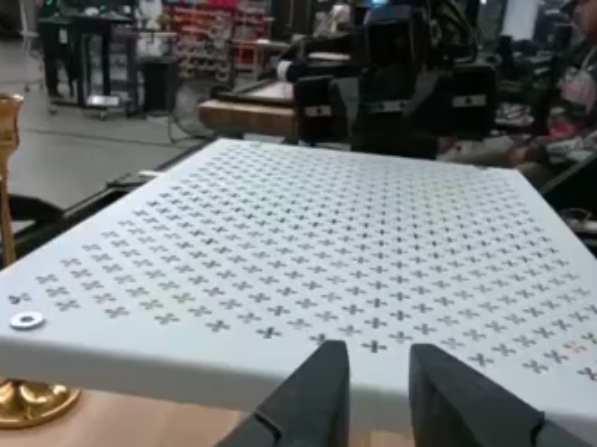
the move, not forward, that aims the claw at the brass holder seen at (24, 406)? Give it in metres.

Translate 0.207 m to the left and 0.148 m down.

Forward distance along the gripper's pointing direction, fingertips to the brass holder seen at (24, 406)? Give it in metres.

About 0.223 m.

